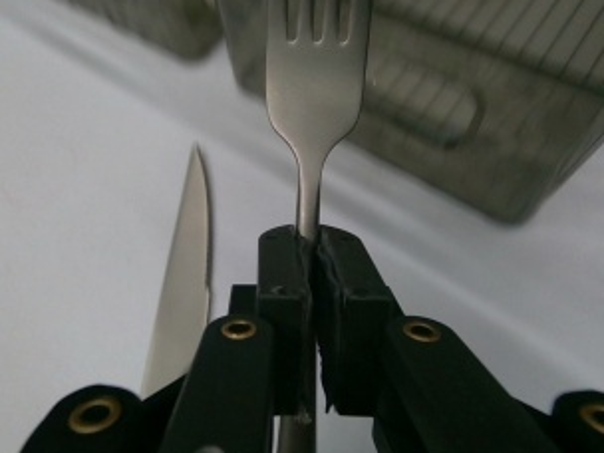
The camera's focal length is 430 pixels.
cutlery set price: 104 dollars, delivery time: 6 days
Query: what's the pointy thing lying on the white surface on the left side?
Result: a knife
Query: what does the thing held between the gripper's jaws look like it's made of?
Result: it looks like it's made of metal.
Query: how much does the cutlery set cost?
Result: 104 dollars
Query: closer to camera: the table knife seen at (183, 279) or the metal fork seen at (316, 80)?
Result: the metal fork
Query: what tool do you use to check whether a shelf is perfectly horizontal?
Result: a spirit level
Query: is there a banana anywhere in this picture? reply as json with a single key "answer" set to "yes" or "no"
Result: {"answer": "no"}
